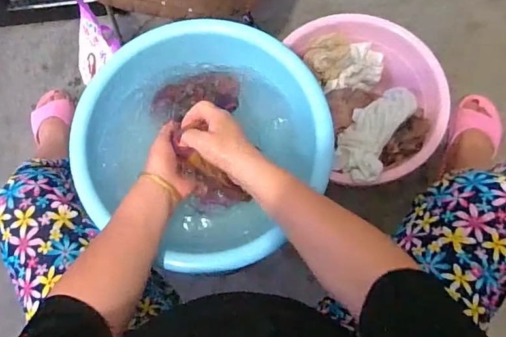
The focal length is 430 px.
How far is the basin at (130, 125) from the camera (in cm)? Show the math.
Endpoints: (69, 146), (333, 146)
True span ≈ 36.9 cm
Apparent span = 333 - 69 = 264 px
Distance = focal length * true span / apparent span = 430 * 36.9 / 264 = 60.1 cm
